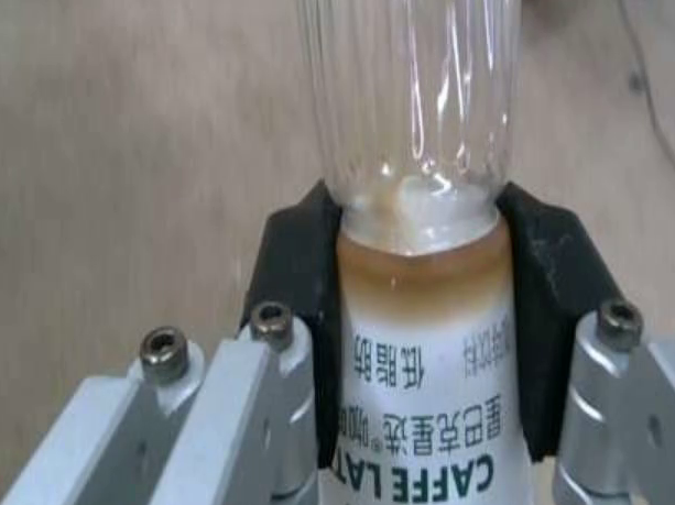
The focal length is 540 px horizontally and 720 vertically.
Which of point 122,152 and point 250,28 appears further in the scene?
point 250,28

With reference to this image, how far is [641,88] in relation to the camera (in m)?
1.38

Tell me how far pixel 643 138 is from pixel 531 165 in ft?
1.46

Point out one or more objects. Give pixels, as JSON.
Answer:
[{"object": "bottle", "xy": [409, 146]}]

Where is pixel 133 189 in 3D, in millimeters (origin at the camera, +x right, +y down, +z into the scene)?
(-250, -59, 669)

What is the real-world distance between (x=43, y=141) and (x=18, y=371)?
0.728ft

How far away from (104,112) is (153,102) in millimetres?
65

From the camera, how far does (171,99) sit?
0.75 m

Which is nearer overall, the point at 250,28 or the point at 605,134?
the point at 250,28

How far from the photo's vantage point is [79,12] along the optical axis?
2.471ft

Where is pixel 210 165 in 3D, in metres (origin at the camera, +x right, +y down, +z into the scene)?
(-0.170, -0.089, 0.729)

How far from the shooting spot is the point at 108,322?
1.936 feet

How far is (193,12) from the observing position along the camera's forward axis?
839mm

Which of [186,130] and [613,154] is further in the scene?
[613,154]

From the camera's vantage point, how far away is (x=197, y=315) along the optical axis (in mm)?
632

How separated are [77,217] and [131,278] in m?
0.08

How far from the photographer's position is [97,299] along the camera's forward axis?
596mm

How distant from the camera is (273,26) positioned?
0.90 metres
